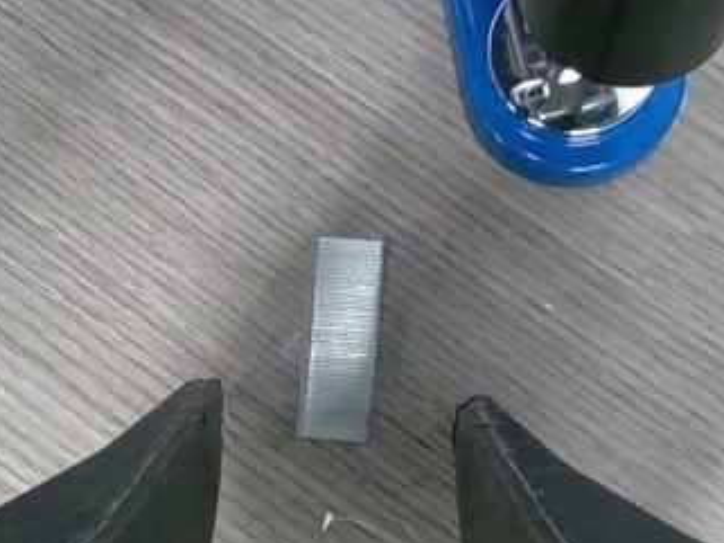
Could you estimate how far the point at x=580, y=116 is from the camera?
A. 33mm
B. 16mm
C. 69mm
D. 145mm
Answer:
D
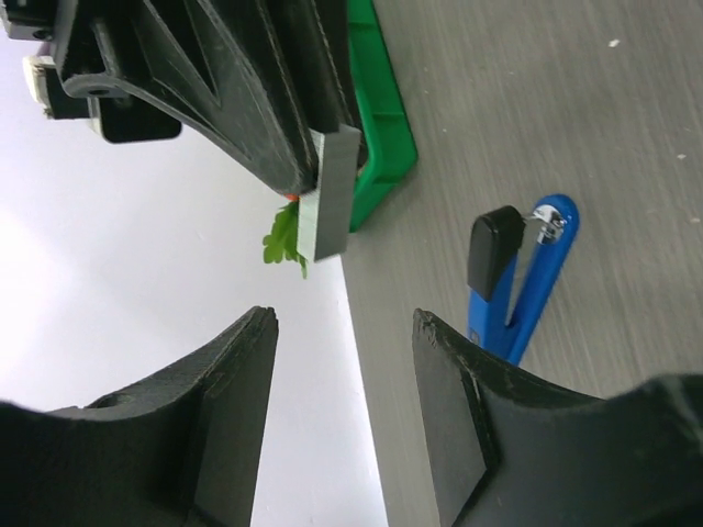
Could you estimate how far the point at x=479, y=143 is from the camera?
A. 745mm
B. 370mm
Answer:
B
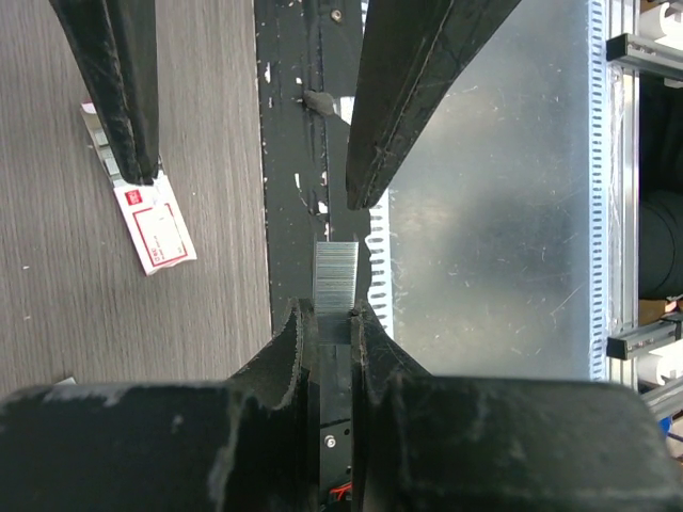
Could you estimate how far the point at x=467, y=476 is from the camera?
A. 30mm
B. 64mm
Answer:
A
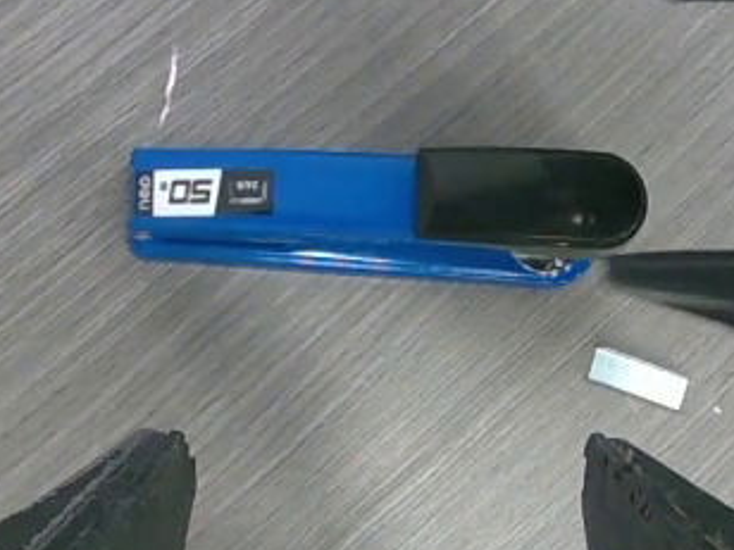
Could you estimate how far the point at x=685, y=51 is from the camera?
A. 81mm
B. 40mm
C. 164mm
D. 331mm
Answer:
D
